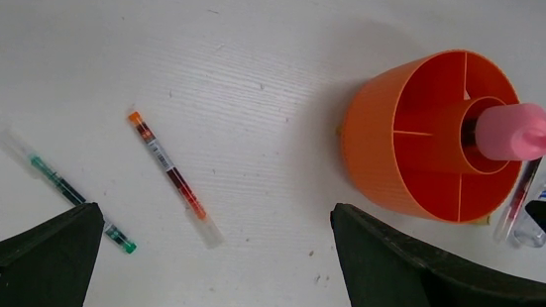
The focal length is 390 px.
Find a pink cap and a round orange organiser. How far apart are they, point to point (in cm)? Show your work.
Pink cap: at (509, 131), depth: about 26.7 cm
Round orange organiser: at (408, 158), depth: about 34.8 cm
Gap in the image plane: about 3.8 cm
Depth gap = 34.8 - 26.7 = 8.1 cm
Total distance = sqrt(gap in the image plane^2 + depth gap^2) = sqrt(3.8^2 + 8.1^2) = 8.9 cm
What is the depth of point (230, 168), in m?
0.364
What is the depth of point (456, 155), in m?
0.298
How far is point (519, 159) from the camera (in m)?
0.277
